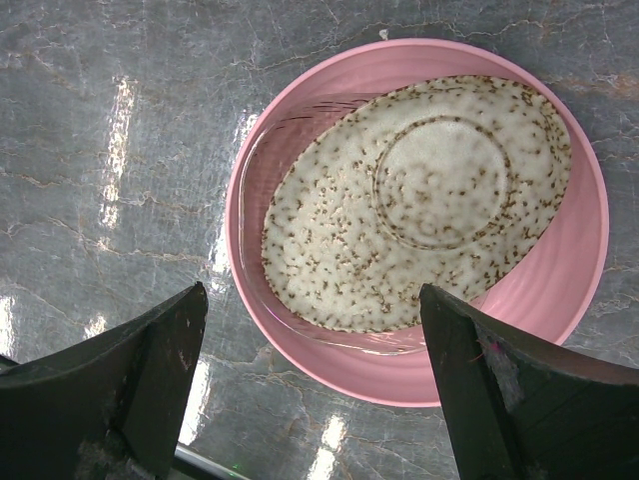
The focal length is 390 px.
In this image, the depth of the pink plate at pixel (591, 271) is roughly 191 mm.
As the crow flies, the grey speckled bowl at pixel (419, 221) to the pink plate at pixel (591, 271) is 87 mm.
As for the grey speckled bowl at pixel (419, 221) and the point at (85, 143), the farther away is the point at (85, 143).
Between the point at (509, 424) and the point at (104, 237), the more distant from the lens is the point at (104, 237).
